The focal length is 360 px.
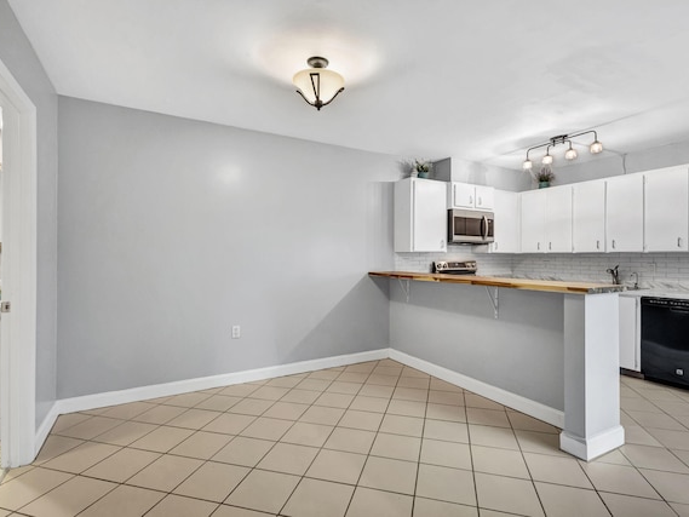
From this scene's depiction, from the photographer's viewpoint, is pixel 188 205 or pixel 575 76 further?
pixel 188 205

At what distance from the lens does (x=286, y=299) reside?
375cm

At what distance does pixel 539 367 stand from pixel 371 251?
2171mm

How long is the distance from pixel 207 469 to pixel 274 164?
8.86 ft

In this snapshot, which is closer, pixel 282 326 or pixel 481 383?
pixel 481 383

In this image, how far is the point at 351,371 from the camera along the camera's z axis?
3911mm

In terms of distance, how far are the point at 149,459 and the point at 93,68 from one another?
255 cm

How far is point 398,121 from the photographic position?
338cm

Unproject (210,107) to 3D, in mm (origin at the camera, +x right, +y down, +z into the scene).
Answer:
(-1124, -1268, 3047)

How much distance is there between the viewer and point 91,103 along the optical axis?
114 inches

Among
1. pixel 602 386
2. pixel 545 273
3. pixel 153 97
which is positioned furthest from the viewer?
pixel 545 273

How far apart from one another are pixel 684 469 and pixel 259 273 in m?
3.37

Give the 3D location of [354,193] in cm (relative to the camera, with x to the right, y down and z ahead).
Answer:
(11, -75, 417)

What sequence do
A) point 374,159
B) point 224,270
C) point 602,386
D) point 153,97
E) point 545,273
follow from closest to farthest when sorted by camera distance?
point 602,386, point 153,97, point 224,270, point 374,159, point 545,273

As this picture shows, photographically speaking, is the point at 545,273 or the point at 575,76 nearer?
the point at 575,76

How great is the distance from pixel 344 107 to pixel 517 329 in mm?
2304

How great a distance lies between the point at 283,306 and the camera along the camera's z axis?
374 centimetres

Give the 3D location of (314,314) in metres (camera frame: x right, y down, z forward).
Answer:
(-0.32, 0.60, 3.91)

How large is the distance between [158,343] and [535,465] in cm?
298

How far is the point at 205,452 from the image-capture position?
229 centimetres

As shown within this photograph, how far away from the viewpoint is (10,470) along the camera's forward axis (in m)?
2.11

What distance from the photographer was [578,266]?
4.80 meters

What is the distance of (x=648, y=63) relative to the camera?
7.60 ft
